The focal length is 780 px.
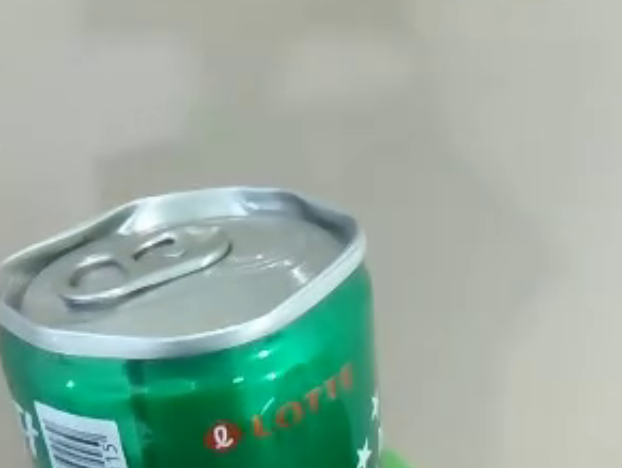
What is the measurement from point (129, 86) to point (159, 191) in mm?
27

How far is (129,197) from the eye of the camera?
0.190 m

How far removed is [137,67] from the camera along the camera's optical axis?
0.183 m

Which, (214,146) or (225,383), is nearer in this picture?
(225,383)

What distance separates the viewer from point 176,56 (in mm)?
184

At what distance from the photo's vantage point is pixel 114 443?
0.092 meters

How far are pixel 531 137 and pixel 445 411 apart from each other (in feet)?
0.266

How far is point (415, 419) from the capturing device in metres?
0.219

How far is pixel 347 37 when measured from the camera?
0.622 feet

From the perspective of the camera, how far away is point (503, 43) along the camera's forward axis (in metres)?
0.197

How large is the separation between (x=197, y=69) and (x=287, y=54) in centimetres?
2.2

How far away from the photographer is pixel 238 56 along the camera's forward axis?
0.186 metres

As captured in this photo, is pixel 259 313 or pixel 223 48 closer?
pixel 259 313

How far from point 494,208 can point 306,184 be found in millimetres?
52

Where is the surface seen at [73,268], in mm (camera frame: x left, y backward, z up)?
(34, -107, -5)

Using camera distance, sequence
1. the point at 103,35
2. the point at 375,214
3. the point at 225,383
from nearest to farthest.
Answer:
the point at 225,383, the point at 103,35, the point at 375,214

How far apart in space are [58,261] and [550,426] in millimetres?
172

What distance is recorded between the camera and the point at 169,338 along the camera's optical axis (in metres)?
0.088

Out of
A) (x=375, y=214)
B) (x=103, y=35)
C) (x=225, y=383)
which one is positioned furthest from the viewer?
(x=375, y=214)

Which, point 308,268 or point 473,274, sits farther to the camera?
point 473,274

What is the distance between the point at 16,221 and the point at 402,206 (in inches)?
3.94

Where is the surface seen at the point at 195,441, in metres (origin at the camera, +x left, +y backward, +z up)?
(0.014, -0.091, -0.025)

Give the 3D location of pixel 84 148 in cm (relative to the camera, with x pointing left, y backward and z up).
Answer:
(5.6, -18.6, 2.1)
